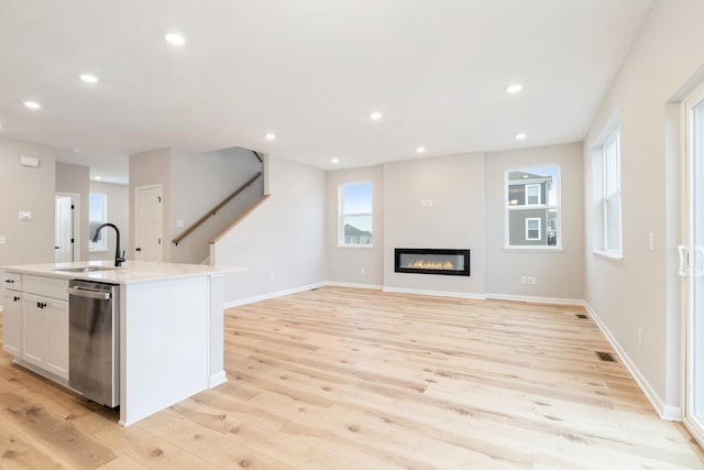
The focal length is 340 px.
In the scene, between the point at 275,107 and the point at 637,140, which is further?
the point at 275,107

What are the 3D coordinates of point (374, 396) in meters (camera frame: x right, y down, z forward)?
(0.16, 1.17, 2.43)

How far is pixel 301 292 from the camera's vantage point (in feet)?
22.6

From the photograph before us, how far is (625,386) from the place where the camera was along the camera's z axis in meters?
2.56

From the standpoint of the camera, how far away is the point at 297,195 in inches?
274

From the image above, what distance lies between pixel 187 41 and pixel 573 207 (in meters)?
5.88

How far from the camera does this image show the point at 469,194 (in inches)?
245

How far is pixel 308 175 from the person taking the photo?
7.30 metres

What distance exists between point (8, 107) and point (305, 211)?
455 centimetres

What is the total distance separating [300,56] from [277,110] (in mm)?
1314

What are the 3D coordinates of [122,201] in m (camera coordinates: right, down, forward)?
(-6.62, -0.95, 9.70)

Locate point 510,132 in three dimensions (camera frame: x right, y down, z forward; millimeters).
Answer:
(2350, -1513, 4969)

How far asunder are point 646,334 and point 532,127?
3.21 m

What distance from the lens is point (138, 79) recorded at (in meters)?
3.18

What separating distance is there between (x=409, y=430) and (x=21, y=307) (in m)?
3.30

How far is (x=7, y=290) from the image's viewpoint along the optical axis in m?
2.99

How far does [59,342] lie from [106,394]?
28.3 inches

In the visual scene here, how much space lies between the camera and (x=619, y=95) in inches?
121

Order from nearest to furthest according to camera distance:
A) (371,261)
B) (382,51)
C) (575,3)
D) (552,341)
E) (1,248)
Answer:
1. (575,3)
2. (382,51)
3. (552,341)
4. (1,248)
5. (371,261)

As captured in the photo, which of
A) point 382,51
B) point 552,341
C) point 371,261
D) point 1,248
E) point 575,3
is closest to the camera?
point 575,3

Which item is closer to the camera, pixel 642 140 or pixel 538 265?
pixel 642 140

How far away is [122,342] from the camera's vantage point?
2.05 metres

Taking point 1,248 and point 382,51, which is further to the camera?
point 1,248
